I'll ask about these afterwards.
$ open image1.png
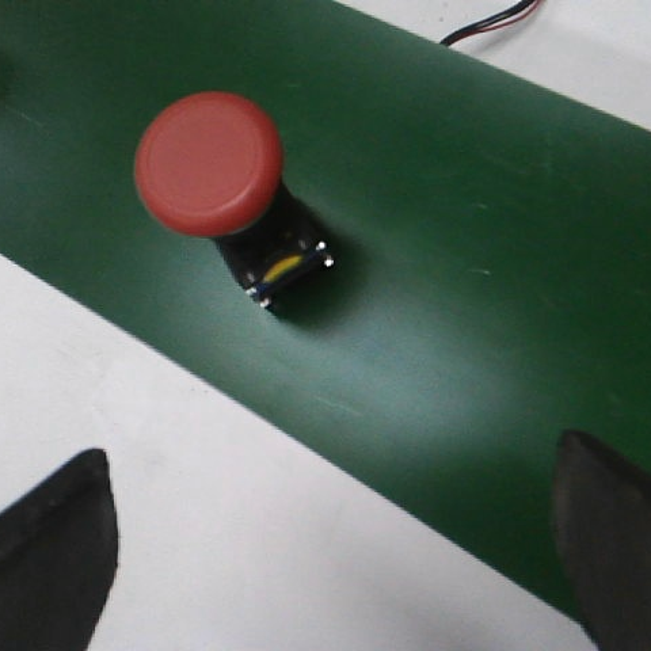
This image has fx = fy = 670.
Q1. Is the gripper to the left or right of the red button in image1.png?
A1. Right.

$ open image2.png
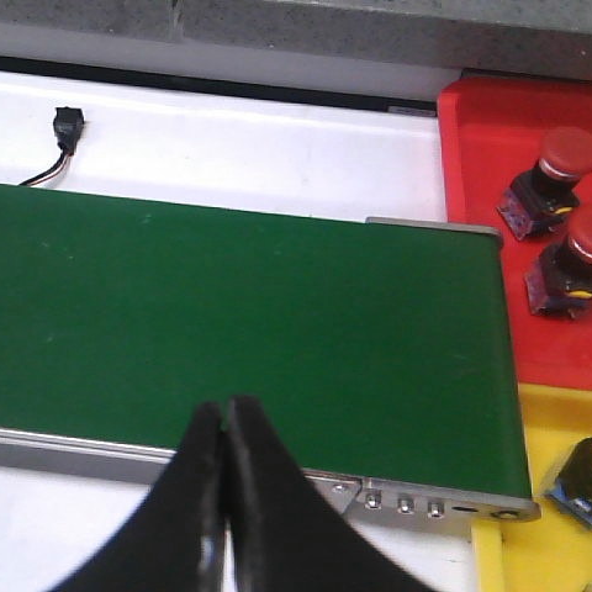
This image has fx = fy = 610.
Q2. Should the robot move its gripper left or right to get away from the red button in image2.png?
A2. Left.

